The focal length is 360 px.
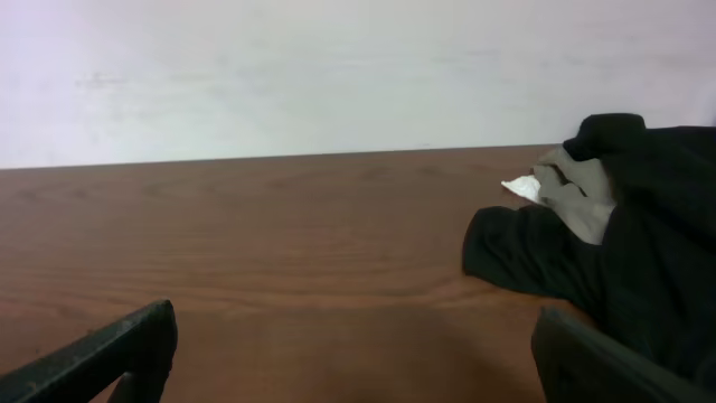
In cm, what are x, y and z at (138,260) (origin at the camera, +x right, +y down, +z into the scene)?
(-23.6, 6.6, 39.3)

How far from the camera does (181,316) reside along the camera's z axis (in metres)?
0.32

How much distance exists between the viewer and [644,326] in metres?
0.25

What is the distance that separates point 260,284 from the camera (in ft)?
1.15

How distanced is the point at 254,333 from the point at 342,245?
0.13 metres

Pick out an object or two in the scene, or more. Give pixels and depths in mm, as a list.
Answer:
- black shirt (649,246): 281 mm

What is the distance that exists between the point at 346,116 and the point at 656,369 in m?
0.54

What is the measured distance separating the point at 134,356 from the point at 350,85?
51.6 centimetres

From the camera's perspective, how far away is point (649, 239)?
0.933 feet

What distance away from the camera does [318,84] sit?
55.1cm

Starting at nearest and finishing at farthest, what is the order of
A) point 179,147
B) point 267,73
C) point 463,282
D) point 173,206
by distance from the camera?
1. point 463,282
2. point 173,206
3. point 267,73
4. point 179,147

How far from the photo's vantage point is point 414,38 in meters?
0.52

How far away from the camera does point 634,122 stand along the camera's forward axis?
0.52 m

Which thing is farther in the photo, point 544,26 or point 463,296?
point 544,26

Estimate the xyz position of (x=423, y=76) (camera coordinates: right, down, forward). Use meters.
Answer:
(0.102, -0.183, 0.539)

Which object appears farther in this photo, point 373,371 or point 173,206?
point 173,206

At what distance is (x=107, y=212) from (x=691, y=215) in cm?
62.4

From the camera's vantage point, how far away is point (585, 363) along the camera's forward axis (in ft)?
0.24
